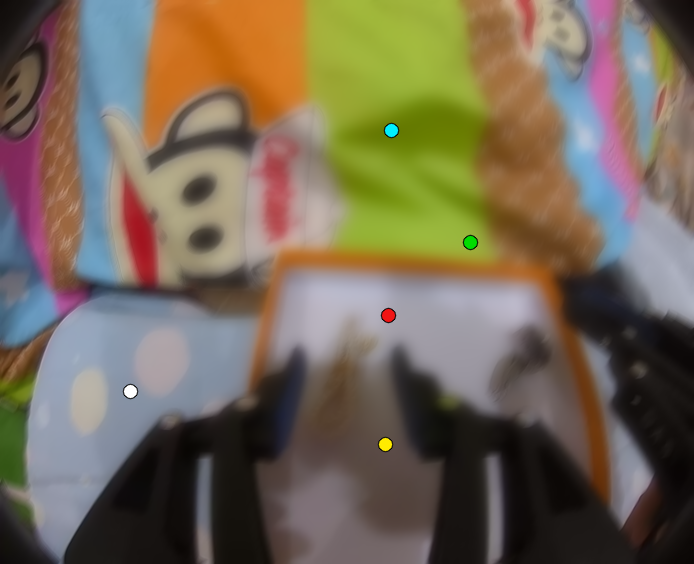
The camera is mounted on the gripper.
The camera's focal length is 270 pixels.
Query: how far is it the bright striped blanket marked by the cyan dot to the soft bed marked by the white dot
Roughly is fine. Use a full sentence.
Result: The straight-line distance between the bright striped blanket marked by the cyan dot and the soft bed marked by the white dot is 27 cm.
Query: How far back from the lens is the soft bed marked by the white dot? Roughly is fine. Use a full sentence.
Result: The depth of the soft bed marked by the white dot is 12 cm.
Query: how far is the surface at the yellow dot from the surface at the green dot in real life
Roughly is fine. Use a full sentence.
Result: Measured point to point, the surface at the green dot and the surface at the yellow dot are 19 cm apart.
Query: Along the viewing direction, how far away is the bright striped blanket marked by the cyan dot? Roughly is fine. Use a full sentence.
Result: The z-distance from the camera to the bright striped blanket marked by the cyan dot is 18 cm.
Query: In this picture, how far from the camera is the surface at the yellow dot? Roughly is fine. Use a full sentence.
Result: The surface at the yellow dot appears at a camera distance of 12 cm.
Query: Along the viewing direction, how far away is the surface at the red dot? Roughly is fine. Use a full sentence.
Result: Judging by eye, the surface at the red dot is 17 cm from the camera.
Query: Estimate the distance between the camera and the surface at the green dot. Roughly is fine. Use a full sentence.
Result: The camera is separated from the surface at the green dot by 23 cm.
